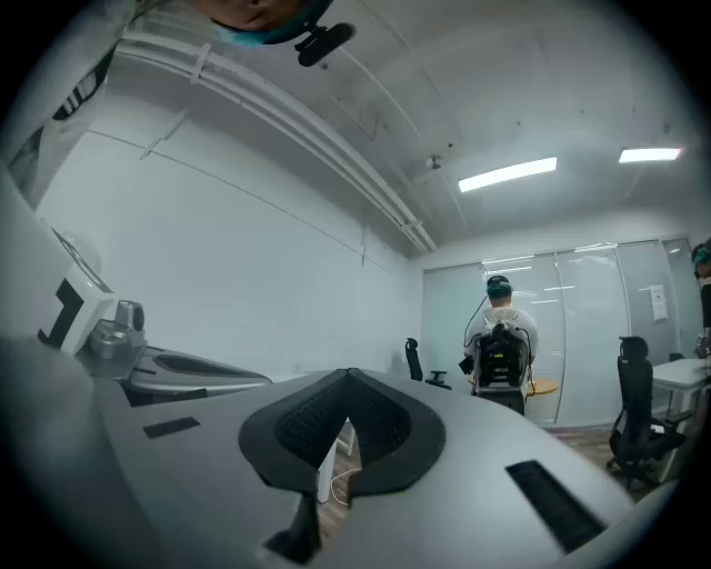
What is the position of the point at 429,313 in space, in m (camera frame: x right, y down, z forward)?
(1.254, 0.486, 2.649)

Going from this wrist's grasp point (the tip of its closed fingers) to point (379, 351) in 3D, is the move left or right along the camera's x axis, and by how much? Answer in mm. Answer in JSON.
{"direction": "right", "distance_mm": 344}

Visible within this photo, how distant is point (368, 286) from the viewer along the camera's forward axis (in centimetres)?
210.7

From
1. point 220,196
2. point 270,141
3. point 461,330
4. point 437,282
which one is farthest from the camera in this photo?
point 437,282

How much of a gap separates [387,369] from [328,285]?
155.6 cm

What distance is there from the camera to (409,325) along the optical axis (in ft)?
9.19

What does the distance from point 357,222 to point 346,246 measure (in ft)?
1.32

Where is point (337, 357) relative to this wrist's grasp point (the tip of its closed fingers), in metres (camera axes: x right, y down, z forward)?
(-0.173, 0.703, 1.560)

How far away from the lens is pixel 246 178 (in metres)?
1.12

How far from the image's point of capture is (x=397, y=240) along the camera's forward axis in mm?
2740

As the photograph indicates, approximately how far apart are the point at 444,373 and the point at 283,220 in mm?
2854

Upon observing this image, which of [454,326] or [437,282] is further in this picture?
[437,282]

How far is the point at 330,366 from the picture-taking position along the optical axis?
62.84 inches

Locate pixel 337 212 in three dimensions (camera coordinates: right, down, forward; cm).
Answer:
(-19.8, -82.9, 183.3)

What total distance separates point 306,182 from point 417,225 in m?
1.50

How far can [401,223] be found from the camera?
2.13 m

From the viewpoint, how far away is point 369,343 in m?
2.04

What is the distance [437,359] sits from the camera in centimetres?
234.3

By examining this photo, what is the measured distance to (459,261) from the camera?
97.84 inches

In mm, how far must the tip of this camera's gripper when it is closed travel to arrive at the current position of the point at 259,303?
1307

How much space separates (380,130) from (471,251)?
221.2cm

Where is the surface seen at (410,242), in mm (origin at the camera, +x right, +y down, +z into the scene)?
(1084, -815, 3101)

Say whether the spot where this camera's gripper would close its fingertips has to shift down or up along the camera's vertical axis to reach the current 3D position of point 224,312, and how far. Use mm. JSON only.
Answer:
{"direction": "down", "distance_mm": 143}

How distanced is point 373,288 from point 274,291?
1269mm

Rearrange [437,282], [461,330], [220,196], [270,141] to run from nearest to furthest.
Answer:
[220,196], [270,141], [461,330], [437,282]

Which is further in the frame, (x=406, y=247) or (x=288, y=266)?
(x=406, y=247)

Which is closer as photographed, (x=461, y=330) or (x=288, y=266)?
(x=288, y=266)
